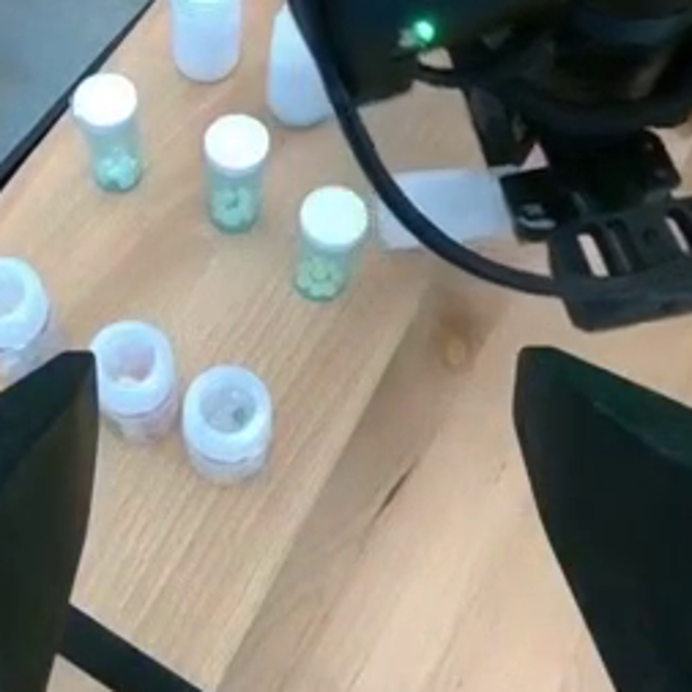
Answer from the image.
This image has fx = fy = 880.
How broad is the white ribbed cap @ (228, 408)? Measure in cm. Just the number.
3.1
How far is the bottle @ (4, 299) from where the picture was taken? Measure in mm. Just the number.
347
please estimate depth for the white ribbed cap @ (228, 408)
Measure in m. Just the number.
0.322
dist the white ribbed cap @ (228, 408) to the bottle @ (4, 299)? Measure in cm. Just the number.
10.1
